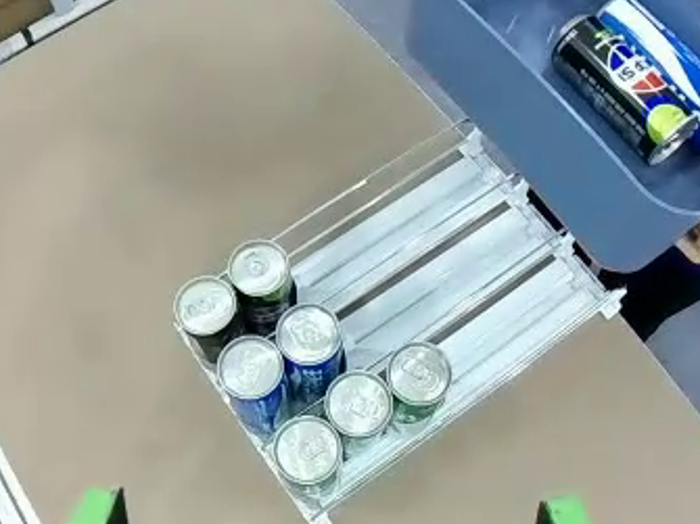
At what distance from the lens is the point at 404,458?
68.6cm

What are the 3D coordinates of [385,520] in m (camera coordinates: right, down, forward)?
(0.034, 0.236, 0.662)

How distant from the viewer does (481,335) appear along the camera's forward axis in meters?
0.733

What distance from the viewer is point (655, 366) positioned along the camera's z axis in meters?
0.727

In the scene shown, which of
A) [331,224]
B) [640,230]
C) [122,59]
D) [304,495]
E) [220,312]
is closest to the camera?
[640,230]

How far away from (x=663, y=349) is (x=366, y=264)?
3.988 ft

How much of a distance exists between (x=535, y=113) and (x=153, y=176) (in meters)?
0.468

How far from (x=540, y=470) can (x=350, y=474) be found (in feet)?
0.596

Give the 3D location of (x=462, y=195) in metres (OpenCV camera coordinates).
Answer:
(0.120, -0.072, 0.796)

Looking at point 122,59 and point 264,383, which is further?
point 122,59

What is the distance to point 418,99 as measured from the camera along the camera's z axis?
85.6cm

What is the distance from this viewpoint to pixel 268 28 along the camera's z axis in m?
0.897

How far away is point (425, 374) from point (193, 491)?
0.848 feet

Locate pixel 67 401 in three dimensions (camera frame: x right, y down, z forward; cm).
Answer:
(-27.9, 13.7, 70.2)

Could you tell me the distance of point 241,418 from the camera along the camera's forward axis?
64.9cm

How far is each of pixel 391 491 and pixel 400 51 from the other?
1.544 meters

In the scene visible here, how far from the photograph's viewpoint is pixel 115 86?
0.859m

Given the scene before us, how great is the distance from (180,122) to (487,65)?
440mm

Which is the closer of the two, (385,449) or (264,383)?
(264,383)

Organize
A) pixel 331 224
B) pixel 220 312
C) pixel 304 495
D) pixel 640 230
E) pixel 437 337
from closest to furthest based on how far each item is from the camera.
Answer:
1. pixel 640 230
2. pixel 220 312
3. pixel 304 495
4. pixel 437 337
5. pixel 331 224

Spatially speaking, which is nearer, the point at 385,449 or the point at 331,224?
the point at 385,449

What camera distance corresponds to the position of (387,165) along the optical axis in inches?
32.12

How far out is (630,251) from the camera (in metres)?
0.474
